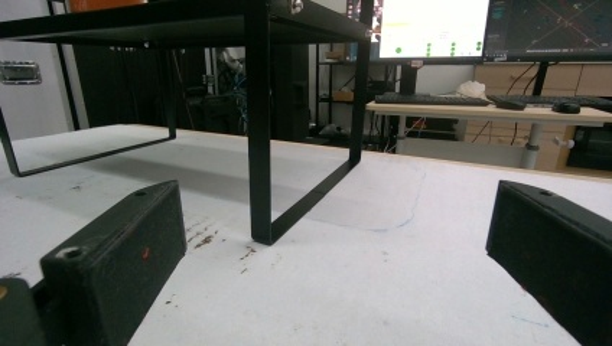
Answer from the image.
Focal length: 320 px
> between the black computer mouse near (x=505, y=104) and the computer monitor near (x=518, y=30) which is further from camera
the computer monitor
